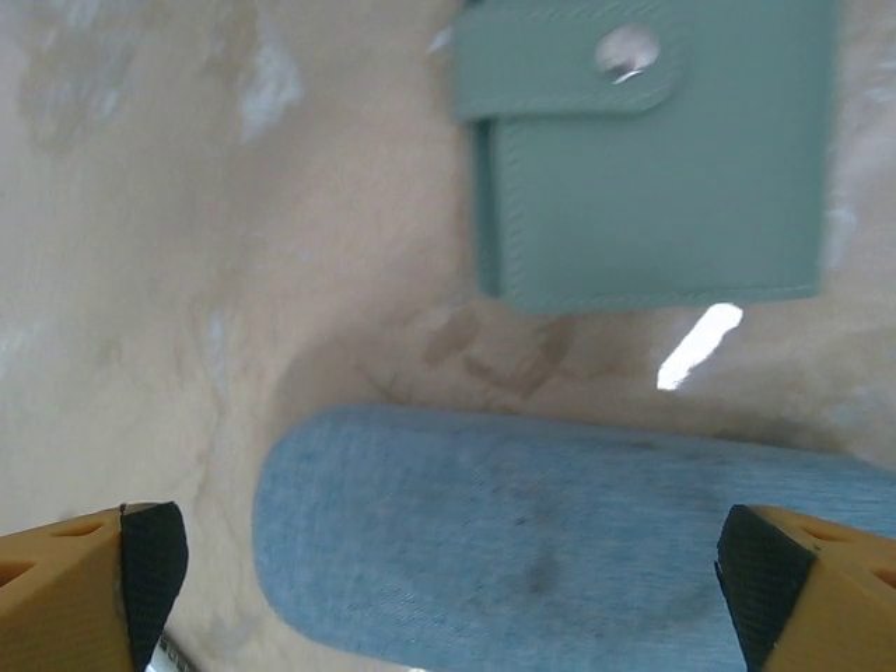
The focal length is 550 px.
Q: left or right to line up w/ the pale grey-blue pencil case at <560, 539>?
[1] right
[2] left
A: 1
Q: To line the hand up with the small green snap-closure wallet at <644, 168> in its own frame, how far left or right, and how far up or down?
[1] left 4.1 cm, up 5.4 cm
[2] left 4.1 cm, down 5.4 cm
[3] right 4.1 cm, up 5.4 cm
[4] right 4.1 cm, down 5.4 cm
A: 3
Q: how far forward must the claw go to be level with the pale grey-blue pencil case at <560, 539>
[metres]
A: 0.018 m
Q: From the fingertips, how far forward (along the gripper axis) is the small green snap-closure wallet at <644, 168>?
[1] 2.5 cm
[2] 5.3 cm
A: 2
